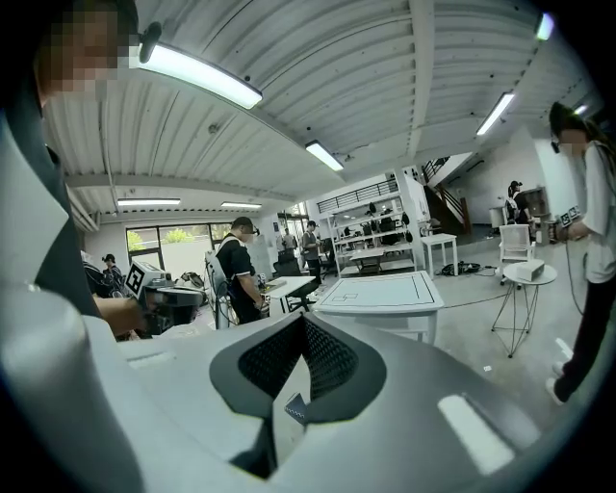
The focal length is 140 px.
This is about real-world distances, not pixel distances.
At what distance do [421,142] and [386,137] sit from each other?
3.244ft

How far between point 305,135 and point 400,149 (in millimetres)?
2426

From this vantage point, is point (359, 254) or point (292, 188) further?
point (292, 188)

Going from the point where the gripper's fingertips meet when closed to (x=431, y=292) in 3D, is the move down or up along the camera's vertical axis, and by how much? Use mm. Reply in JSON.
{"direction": "down", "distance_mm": 234}

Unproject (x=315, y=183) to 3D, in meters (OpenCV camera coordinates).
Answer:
(0.295, -1.810, 4.118)

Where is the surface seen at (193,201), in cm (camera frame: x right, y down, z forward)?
(-305.5, -117.6, 335.2)

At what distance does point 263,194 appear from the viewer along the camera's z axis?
12.579ft

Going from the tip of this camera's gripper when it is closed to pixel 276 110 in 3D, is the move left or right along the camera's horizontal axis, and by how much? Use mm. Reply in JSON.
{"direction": "left", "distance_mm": 348}

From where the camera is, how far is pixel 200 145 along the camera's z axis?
159.4cm

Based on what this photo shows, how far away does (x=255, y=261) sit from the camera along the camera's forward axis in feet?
17.30

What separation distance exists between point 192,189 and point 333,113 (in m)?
2.76

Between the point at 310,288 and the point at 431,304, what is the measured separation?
1.96m

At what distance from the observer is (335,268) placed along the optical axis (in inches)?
170.50

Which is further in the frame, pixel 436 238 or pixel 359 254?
pixel 359 254

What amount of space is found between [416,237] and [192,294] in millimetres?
3995

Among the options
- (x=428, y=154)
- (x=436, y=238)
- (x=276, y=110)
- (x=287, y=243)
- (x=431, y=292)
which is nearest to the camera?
(x=431, y=292)

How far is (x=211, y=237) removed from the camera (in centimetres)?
465.9

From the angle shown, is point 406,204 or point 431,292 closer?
point 431,292

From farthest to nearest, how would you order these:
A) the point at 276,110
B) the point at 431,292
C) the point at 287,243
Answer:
the point at 287,243 > the point at 276,110 > the point at 431,292

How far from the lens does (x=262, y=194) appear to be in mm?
3817

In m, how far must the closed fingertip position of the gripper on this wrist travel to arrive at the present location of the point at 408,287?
1.07

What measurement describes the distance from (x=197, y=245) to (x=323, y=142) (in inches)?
189.04

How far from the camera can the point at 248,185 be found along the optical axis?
3.30m

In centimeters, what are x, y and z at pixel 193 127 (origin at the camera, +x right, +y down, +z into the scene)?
(-137.4, -144.5, 123.8)

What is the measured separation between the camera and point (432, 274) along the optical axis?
218.8cm

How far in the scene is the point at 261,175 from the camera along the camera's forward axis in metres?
3.00

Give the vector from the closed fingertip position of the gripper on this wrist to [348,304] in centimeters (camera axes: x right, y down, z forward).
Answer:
(29.0, 33.8, 77.9)
